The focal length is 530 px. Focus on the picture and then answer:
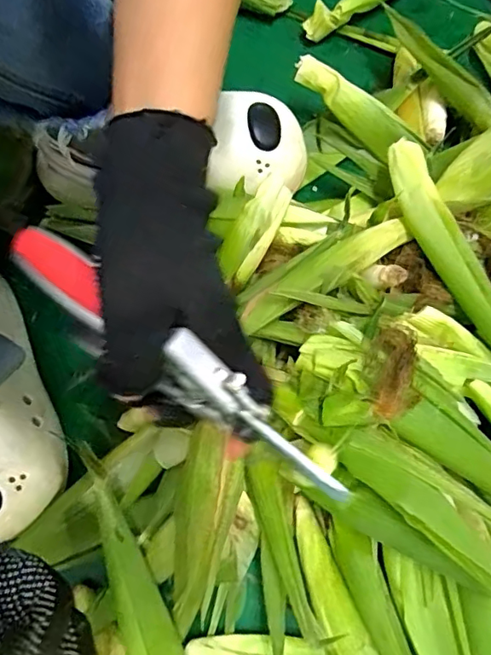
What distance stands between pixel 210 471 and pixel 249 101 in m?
0.319

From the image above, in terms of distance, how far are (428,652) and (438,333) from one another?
9.45 inches

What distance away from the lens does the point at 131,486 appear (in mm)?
481

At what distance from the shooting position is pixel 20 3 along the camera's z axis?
242 millimetres

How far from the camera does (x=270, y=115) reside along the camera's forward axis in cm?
46.6

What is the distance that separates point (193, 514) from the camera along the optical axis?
0.386m

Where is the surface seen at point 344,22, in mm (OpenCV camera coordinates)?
(113, -330, 542)

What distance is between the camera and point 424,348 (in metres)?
0.384

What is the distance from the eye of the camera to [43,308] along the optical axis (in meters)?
0.556

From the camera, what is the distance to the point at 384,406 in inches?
13.39

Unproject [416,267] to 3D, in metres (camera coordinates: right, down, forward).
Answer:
(0.144, -0.050, 0.413)

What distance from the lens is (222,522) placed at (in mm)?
394

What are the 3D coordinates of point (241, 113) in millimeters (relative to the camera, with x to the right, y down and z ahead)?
(2, -192, 464)

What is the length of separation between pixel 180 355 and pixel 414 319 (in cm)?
22.1

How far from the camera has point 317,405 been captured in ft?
1.216

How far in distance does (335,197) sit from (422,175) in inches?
4.86
